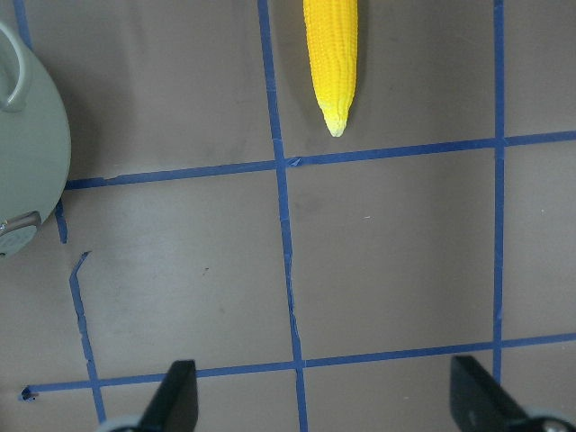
tool-frame planar TCP move to the corn at (330, 20): 2.4 cm to the right / 21.4 cm up.
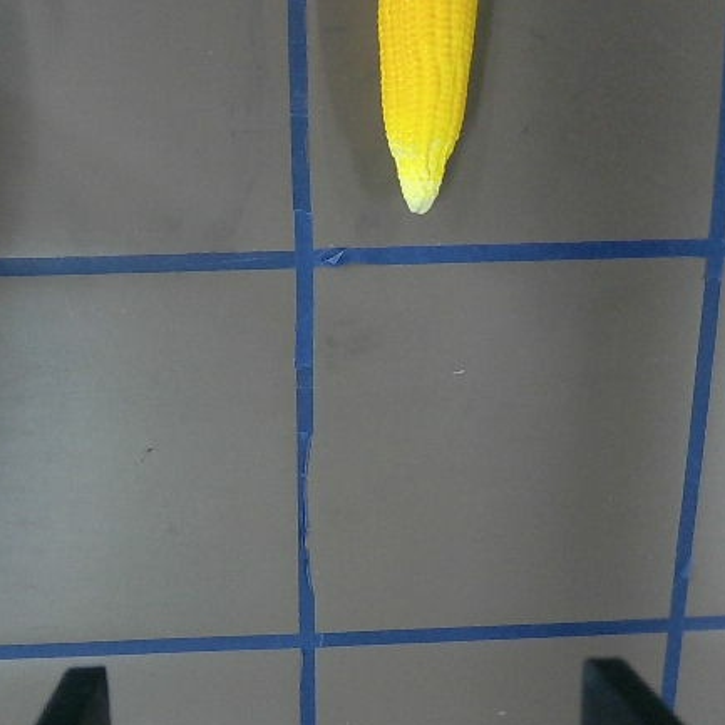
tool-frame planar TCP move to the corn at (426, 30): 5.5 cm to the right / 21.4 cm up.
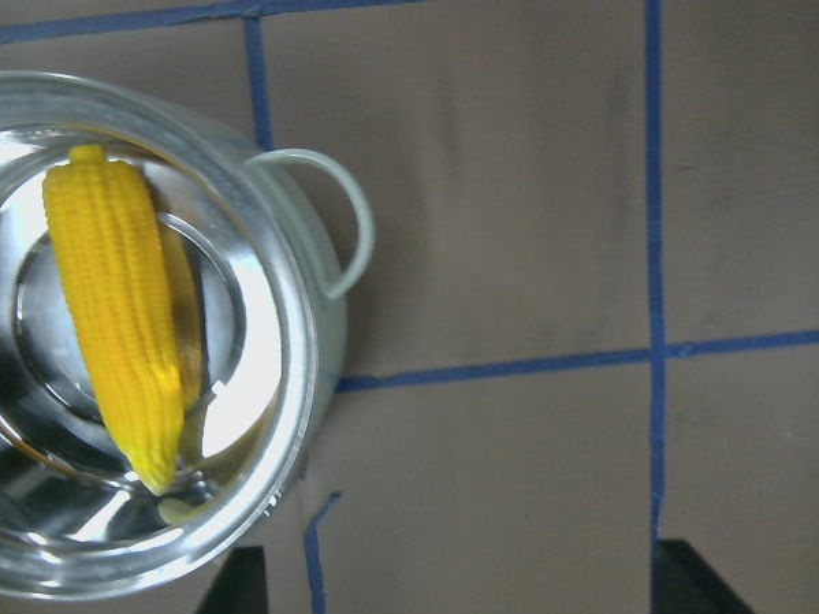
tool-frame planar TCP move to the corn at (96, 198): 16.2 cm to the left / 10.7 cm up.
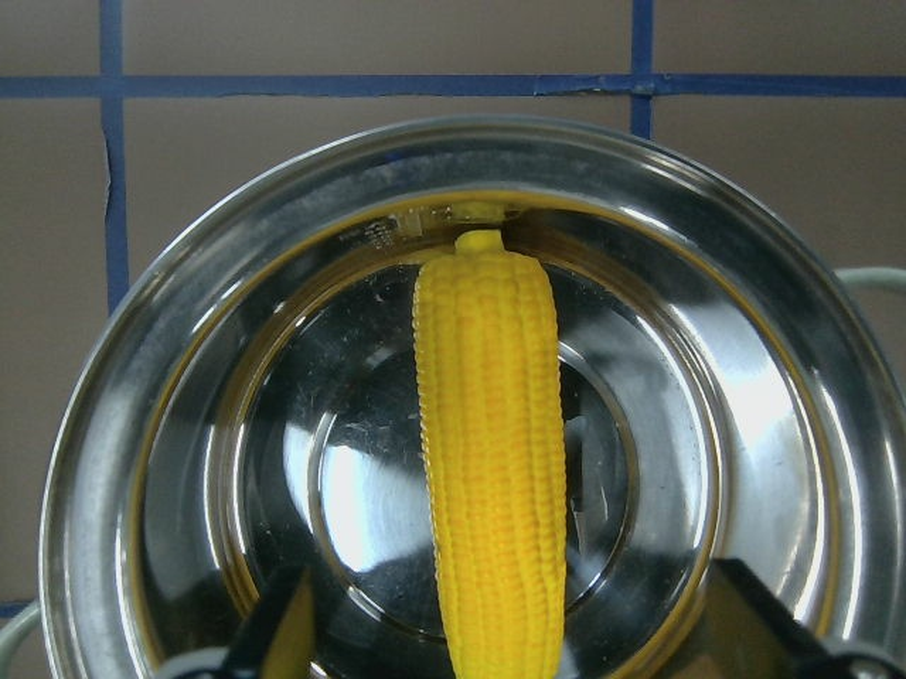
tool-frame planar TCP move to the corn at (483, 314): 0.4 cm to the left / 6.2 cm up.
